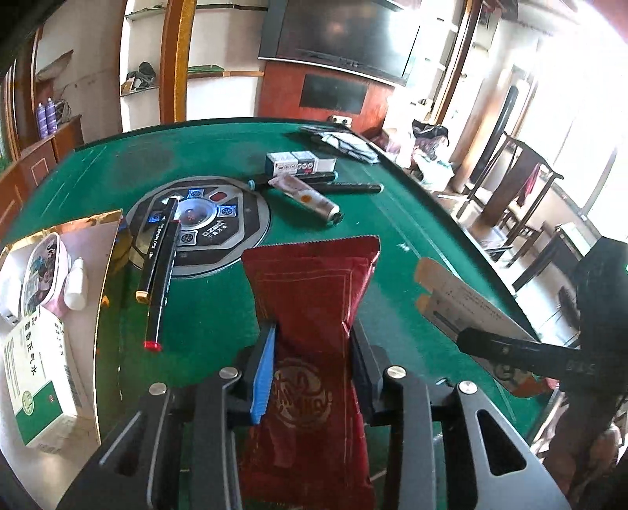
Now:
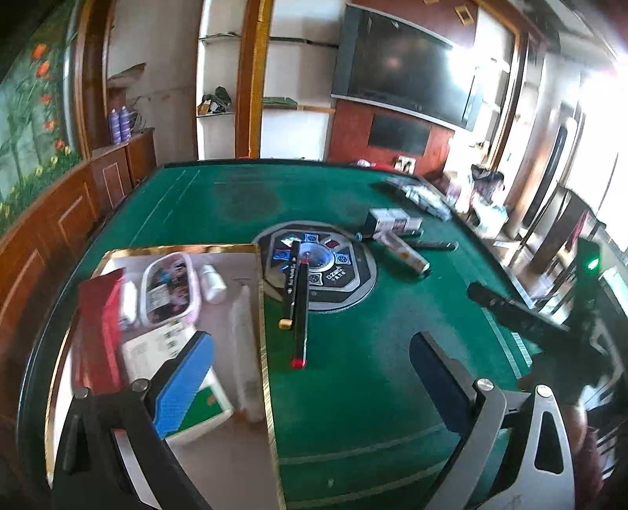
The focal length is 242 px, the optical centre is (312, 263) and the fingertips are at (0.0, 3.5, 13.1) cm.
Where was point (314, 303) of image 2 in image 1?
[181, 267]
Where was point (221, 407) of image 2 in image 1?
[61, 406]
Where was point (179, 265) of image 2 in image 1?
[50, 246]
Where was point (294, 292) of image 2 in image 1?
[156, 256]
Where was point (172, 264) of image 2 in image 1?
[46, 247]
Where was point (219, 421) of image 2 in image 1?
[67, 425]
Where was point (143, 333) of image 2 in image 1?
[14, 327]
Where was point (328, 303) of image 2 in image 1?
[199, 266]
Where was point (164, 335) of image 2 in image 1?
[25, 326]
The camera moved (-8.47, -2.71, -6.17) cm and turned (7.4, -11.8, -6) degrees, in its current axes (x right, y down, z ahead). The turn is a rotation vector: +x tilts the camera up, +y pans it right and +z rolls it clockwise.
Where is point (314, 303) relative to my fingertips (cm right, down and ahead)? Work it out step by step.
Same point in image 1: (181, 267)
Lens distortion: too large to triangulate
Estimated depth ≈ 29.4 cm
Right of the camera = (x - centre x) * depth / focal length = (314 - 312) * 29.4 / 242 = 0.2 cm
Down from the camera = (y - centre y) * depth / focal length = (303 - 263) * 29.4 / 242 = 4.9 cm
From the fingertips = (right, down, depth) - fingertips = (0.2, 4.9, 29.4) - (0.0, 3.5, 13.1) = (0.2, 1.4, 16.3) cm
Would closing now pinch that exact spot? no
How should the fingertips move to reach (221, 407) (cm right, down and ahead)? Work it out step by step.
Same point in image 1: (61, 406)
Lens distortion: too large to triangulate
Estimated depth ≈ 15.0 cm
Right of the camera ≈ -6.9 cm
Down from the camera ≈ 10.8 cm
From the fingertips = (right, down, depth) - fingertips = (-6.9, 10.8, 15.0) - (0.0, 3.5, 13.1) = (-6.9, 7.3, 1.9) cm
Would closing now pinch that exact spot? no
